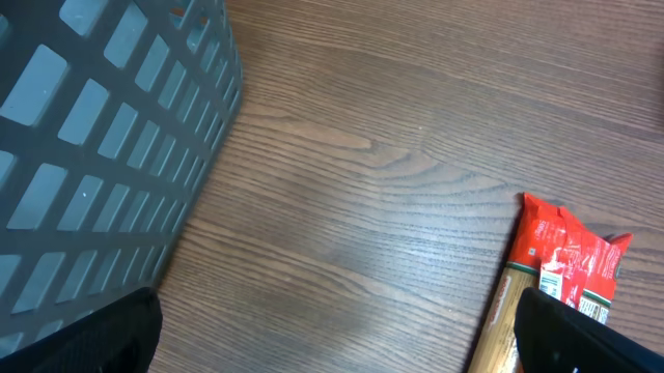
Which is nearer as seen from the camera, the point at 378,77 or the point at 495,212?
the point at 495,212

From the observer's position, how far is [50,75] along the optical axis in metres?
0.116

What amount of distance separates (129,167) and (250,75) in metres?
0.195

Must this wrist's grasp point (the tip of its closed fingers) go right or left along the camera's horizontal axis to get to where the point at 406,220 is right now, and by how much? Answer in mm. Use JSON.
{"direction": "right", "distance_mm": 67}

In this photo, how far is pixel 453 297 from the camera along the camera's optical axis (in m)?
0.296

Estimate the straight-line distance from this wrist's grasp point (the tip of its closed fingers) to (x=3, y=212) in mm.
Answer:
118

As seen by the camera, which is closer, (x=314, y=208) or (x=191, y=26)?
(x=191, y=26)

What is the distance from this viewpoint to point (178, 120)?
8.14 inches

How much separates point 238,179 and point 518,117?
0.907ft

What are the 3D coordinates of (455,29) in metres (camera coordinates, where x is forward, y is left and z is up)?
(0.344, -0.125, 0.163)

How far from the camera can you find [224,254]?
12.02 inches

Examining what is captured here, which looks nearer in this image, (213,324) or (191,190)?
(191,190)

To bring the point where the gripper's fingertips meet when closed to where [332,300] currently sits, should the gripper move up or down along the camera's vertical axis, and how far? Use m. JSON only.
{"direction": "down", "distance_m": 0.066}

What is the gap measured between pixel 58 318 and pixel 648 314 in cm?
43.1

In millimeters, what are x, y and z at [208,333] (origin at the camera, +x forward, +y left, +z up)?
(293, 110, -127)

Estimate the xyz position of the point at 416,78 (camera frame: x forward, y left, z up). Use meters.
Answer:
(0.334, -0.082, 0.109)

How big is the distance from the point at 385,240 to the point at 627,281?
0.712 feet

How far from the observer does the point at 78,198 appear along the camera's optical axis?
0.485ft

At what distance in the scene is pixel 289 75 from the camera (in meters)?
0.337

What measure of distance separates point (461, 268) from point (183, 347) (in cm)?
25.4

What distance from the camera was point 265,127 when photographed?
32.7 cm

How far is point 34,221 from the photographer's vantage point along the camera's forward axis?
12.9 centimetres

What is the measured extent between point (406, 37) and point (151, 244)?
0.982ft

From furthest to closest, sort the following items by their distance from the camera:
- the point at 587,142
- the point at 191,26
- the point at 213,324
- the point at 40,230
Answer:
the point at 587,142
the point at 213,324
the point at 191,26
the point at 40,230

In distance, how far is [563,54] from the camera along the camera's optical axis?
337 mm

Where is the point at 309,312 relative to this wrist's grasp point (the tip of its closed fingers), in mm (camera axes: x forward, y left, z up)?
(200, 20, -76)

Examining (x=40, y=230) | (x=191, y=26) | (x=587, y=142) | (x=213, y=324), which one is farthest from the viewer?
(x=587, y=142)
